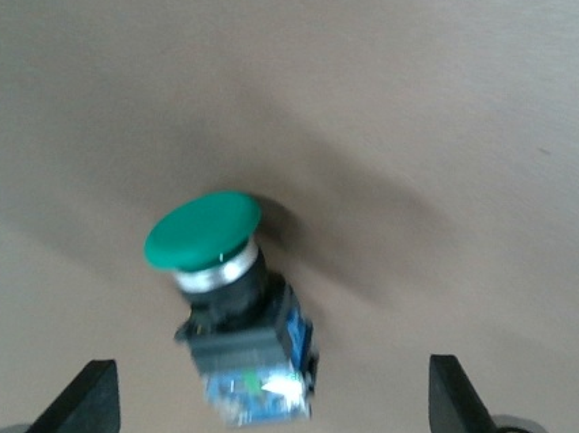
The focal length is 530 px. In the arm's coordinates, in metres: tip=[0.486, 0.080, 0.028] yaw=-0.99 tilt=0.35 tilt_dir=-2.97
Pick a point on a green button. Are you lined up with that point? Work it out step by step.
Green button: pixel (227, 308)
Spot straight below the gripper: (285, 336)
Error right in the image ≈ -0.019 m
Error up in the image ≈ 0.011 m
Image right, in the arm's axes = (cos(yaw), sin(yaw)) = (cos(-0.99), sin(-0.99)) = (0.549, -0.836)
Image up, in the arm's axes = (-sin(yaw), cos(yaw)) = (0.836, 0.549)
Move = error right × image right + error up × image up = -0.019 × (0.549, -0.836) + 0.011 × (0.836, 0.549) = (-0.001, 0.022) m
Target = tip + move = (0.486, 0.080) + (-0.001, 0.022) = (0.485, 0.102) m
Distance to move = √((-0.001)² + 0.022²) = 0.022 m
Lined up (within 0.02 m)? 0.022 ≥ 0.02, so no
